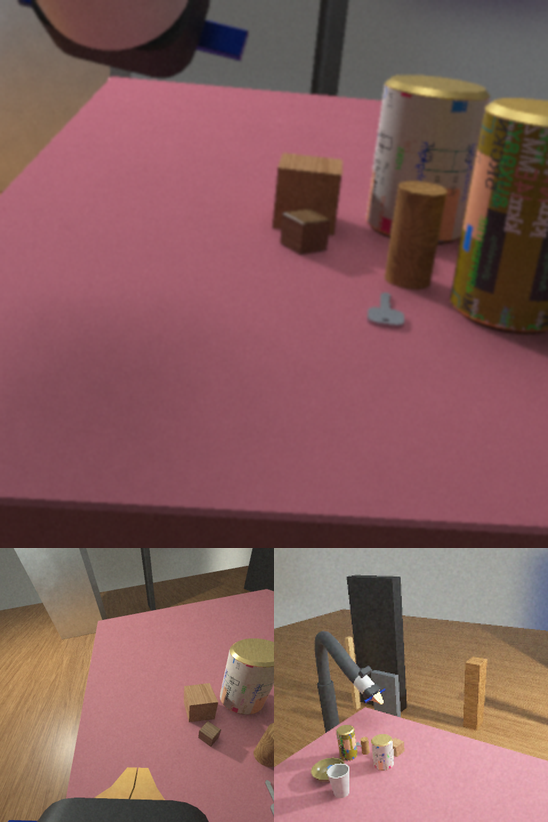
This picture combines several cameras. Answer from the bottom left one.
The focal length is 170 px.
In the wrist-mounted camera's picture, how far above or below the tool's aim does the block at <200, 702> appear?
Answer: 0.4 cm up
How far are the tips of the gripper jaws from the cube at <209, 733>?
(A) 16.0 cm
(B) 5.4 cm
(C) 3.1 cm
(D) 9.3 cm
Answer: A
Looking at the image, is the block at <200, 702> situated on the gripper's left or right?
(A) left
(B) right
Answer: B
Determine if the end effector, advanced 10 cm along its pointing direction, would still be short of the block at <200, 702>.
(A) Yes
(B) No
Answer: A
